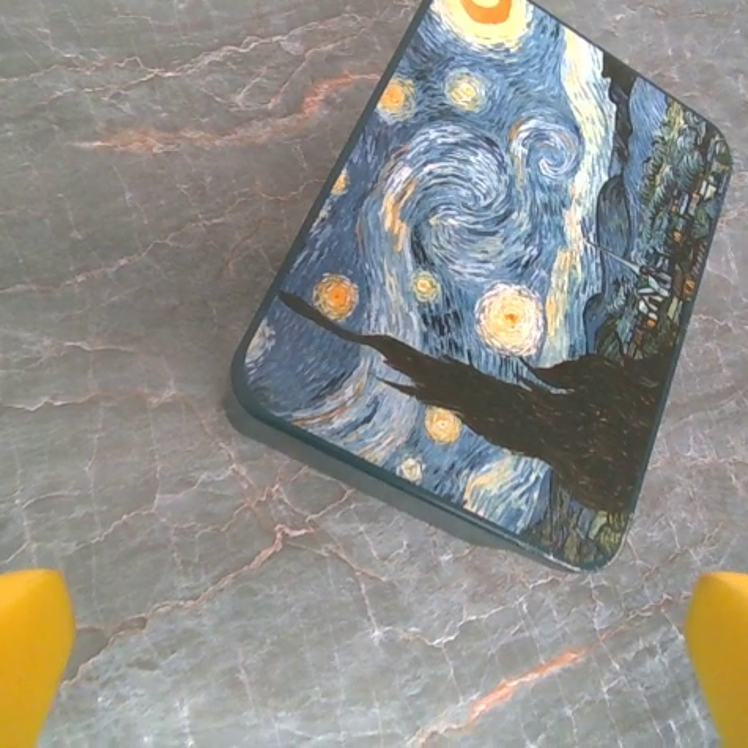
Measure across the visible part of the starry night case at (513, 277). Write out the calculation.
Physical size ≈ 12.7 cm
Edges: (325, 186), (678, 357)
Size in pixels = √((678 − 325)² + (357 − 186)²) = 392 px
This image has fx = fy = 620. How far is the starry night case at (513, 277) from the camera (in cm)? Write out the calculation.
Depth = focal length × physical size / size in pixels = 620 × 12.7 / 392 = 20.1 cm
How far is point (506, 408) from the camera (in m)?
0.18
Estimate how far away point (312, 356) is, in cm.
17.0
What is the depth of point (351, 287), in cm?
17.6
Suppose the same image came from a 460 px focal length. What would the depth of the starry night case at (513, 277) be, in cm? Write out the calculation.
Depth = focal length × physical size / size in pixels = 460 × 12.7 / 392 = 14.9 cm
